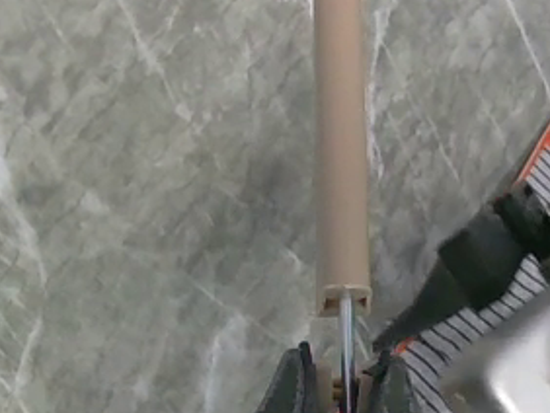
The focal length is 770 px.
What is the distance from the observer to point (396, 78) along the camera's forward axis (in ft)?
1.203

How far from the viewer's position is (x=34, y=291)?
30.3cm

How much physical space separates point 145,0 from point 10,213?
0.104 meters

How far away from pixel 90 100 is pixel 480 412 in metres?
0.233

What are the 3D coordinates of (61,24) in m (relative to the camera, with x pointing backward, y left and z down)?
(-0.325, 0.083, -0.071)

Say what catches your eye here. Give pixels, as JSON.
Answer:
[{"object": "straight light-brown wooden hanger", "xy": [336, 100]}]

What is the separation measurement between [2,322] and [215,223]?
0.294 ft

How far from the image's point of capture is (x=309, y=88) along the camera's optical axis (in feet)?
1.155

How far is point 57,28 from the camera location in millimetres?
325

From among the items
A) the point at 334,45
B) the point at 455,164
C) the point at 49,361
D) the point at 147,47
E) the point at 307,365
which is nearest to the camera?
the point at 307,365

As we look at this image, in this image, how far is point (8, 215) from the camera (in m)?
0.306

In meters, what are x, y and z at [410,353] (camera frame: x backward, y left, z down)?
(-0.339, -0.062, 0.067)

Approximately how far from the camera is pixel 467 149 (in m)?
0.371

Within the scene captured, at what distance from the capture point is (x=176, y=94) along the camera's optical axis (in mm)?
334

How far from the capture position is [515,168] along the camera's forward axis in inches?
14.87

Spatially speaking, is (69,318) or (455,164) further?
(455,164)

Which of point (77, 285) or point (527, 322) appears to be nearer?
point (527, 322)

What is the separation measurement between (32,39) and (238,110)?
0.277 ft
